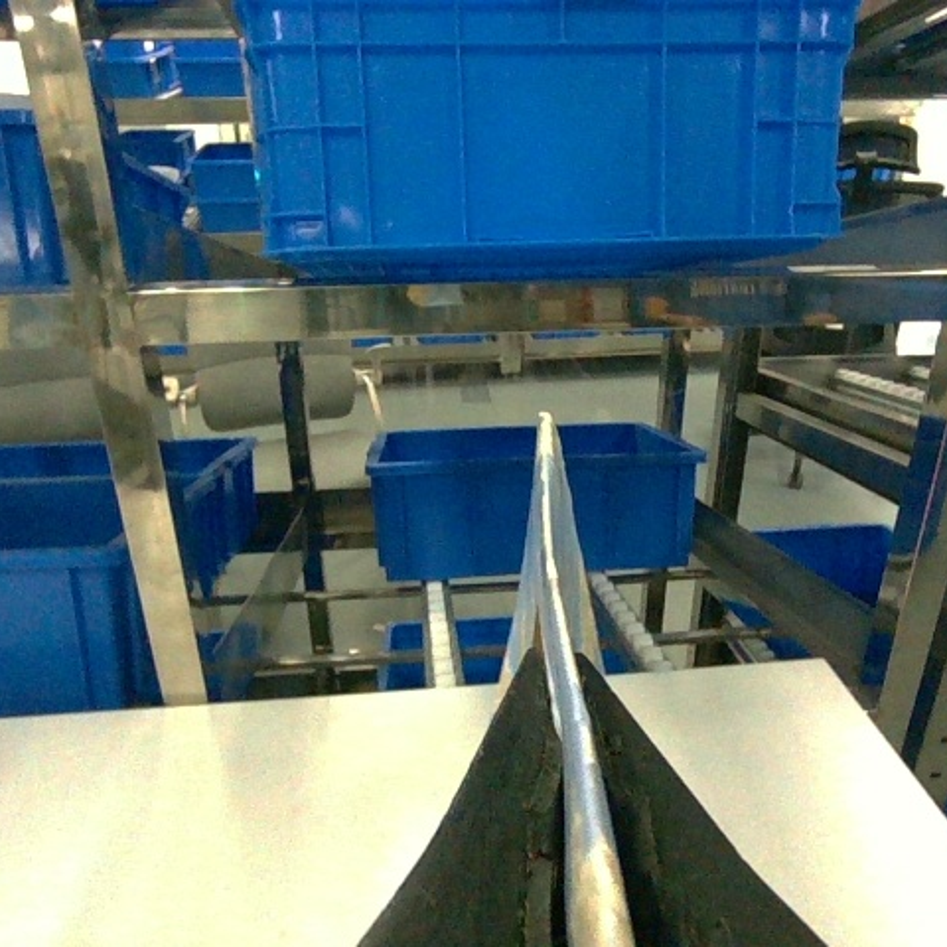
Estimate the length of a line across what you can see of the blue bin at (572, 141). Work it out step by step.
Real size ≈ 39.2 cm
Opposite edges: (259, 141), (837, 141)
Size in pixels = 837 − 259 = 578 px
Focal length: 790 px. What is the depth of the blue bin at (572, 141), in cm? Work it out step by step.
Distance = focal length × real size / size in pixels = 790 × 39.2 / 578 = 53.6 cm
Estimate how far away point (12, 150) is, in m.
0.753
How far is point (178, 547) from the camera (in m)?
0.608
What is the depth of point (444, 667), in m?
0.840
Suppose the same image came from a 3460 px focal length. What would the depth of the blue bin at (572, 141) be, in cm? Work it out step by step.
Distance = focal length × real size / size in pixels = 3460 × 39.2 / 578 = 234.7 cm
